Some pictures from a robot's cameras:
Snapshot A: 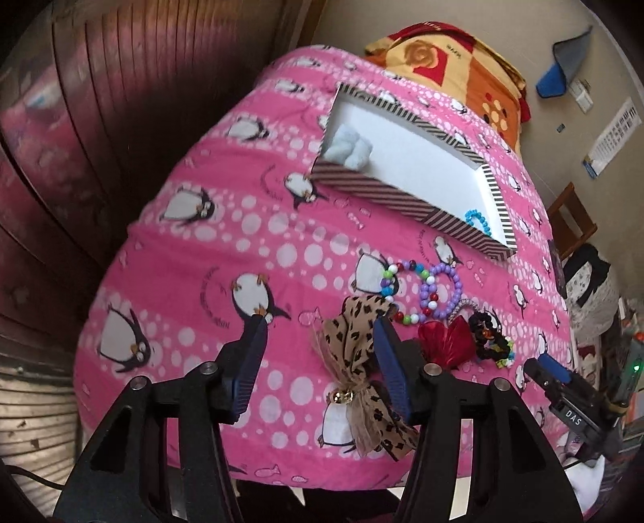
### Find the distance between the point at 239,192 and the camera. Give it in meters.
About 0.228m.

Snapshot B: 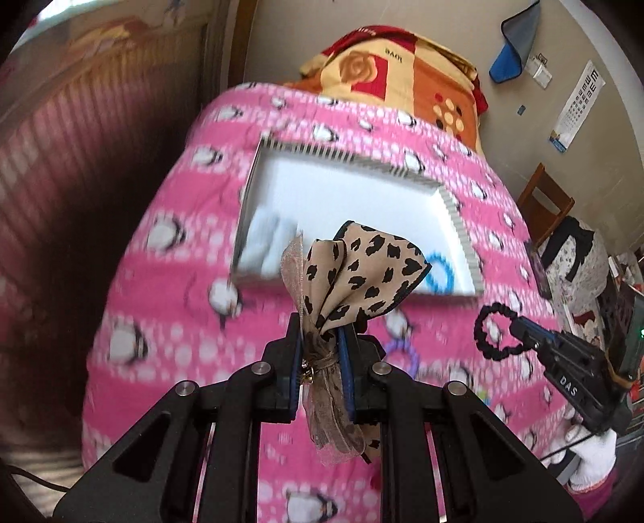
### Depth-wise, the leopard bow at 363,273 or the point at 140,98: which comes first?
The leopard bow at 363,273.

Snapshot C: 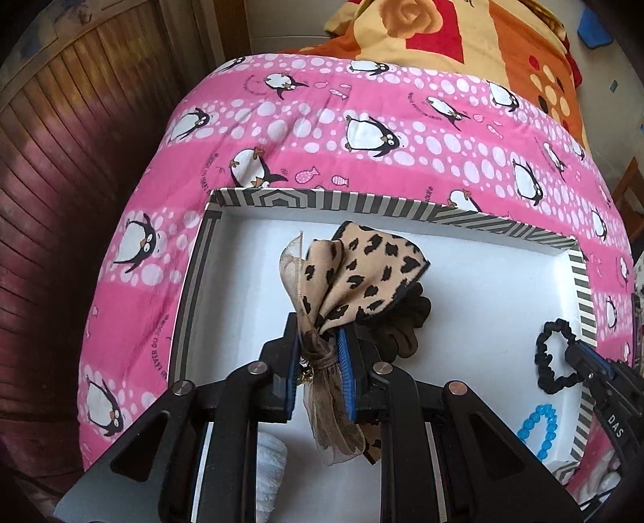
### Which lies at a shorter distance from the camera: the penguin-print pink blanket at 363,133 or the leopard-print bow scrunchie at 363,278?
The leopard-print bow scrunchie.

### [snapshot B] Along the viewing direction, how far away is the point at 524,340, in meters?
About 0.165m.

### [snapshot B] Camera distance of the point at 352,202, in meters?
About 0.349m.

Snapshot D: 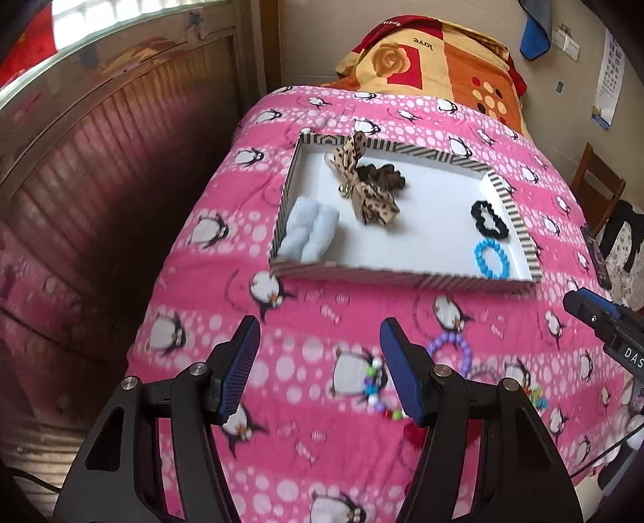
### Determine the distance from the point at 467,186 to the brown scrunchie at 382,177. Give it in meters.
About 0.163m.

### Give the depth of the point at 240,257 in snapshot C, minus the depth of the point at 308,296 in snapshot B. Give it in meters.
0.051m.

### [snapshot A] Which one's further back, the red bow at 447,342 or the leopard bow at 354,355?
The red bow.

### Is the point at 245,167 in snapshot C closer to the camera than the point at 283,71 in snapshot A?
Yes.

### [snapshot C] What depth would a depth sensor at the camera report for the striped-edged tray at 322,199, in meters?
About 0.150m.

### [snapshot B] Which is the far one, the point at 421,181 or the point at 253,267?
The point at 421,181.

